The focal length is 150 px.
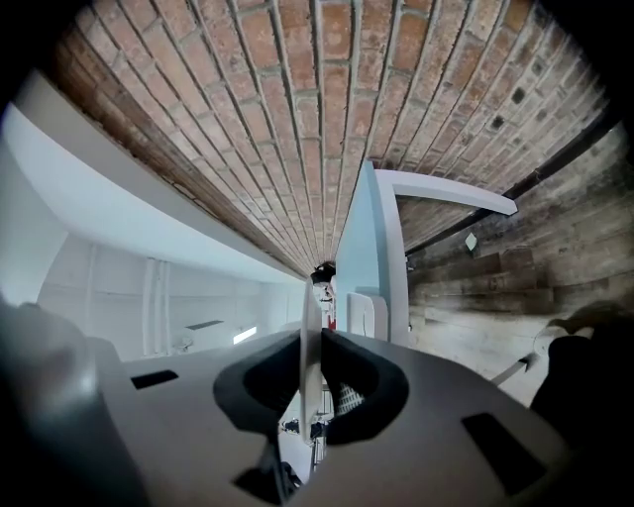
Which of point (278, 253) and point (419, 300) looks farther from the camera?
point (278, 253)

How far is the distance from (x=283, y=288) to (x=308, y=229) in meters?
4.13

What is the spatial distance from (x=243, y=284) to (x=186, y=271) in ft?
6.12

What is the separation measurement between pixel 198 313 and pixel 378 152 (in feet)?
10.60

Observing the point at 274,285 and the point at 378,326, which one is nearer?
the point at 378,326

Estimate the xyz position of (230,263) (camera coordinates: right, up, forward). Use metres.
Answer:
(-0.883, -0.076, 1.422)

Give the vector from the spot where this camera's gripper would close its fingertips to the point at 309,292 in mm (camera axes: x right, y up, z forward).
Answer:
(2, 26, 3)

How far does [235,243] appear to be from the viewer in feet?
2.86

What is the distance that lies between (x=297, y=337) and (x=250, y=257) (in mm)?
1131

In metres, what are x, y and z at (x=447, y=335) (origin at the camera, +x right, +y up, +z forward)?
(0.929, -0.558, 0.787)

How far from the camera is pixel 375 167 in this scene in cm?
40.4

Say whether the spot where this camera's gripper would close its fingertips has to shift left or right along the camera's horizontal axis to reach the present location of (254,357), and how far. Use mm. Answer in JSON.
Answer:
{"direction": "left", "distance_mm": 24}

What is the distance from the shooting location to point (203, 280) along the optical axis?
2339 millimetres

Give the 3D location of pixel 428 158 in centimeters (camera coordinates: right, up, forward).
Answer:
(32.9, 28.6, 33.3)

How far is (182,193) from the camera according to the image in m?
0.47

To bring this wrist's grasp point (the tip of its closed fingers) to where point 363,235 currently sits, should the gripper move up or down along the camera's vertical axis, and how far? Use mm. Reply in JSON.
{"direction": "up", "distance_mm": 117}

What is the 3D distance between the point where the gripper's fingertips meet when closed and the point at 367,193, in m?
0.38

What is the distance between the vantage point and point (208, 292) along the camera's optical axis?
8.128ft

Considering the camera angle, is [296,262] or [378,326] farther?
[296,262]

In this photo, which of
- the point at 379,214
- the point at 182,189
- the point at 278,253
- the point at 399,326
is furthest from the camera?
the point at 278,253

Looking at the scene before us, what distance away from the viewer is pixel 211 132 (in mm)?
269

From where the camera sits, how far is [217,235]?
699 millimetres

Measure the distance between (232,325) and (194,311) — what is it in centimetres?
130.3

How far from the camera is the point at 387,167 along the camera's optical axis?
0.40 metres

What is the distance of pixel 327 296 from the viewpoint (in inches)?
89.63

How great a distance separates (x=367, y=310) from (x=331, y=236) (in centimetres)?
70.1

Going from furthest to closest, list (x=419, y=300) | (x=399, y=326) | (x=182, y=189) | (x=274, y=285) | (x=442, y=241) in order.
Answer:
(x=274, y=285) > (x=419, y=300) > (x=442, y=241) > (x=182, y=189) > (x=399, y=326)
